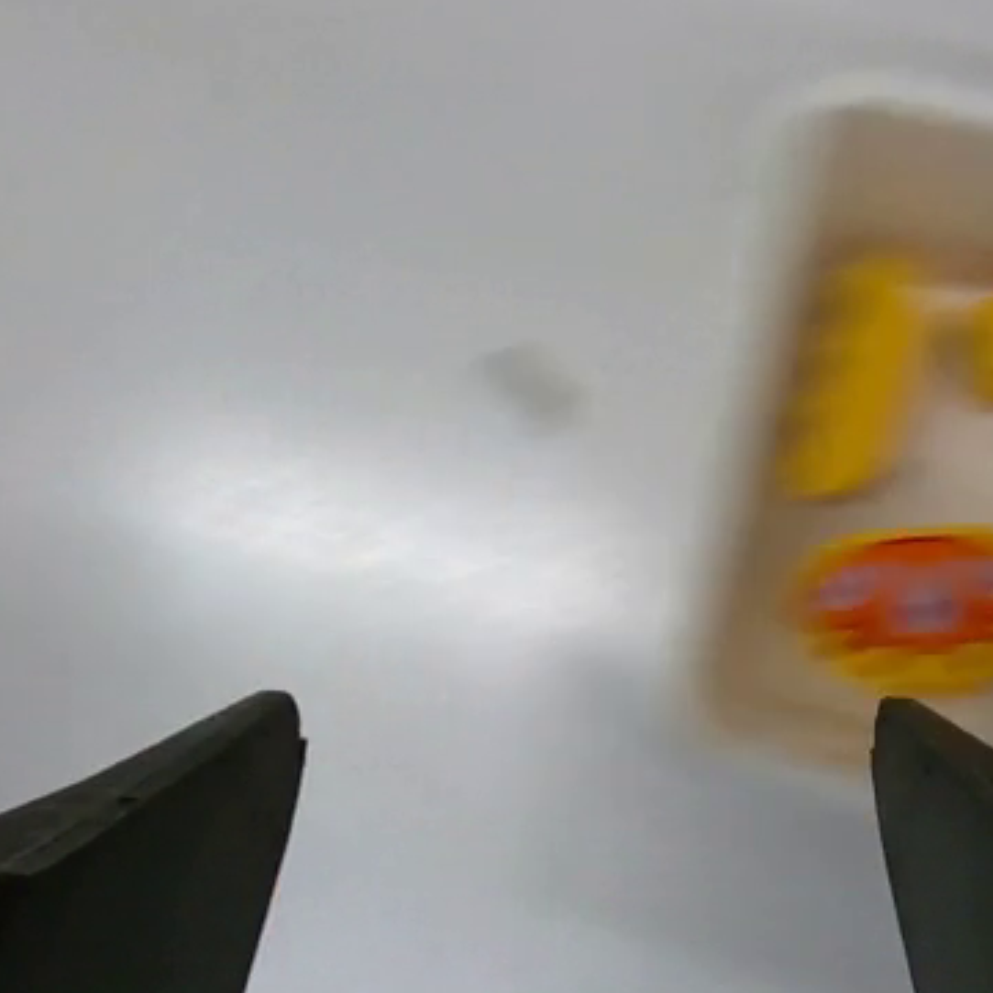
Measure the gap from the fingertips to the white tray at column 986, row 114. Round it.
Answer:
0.15 m
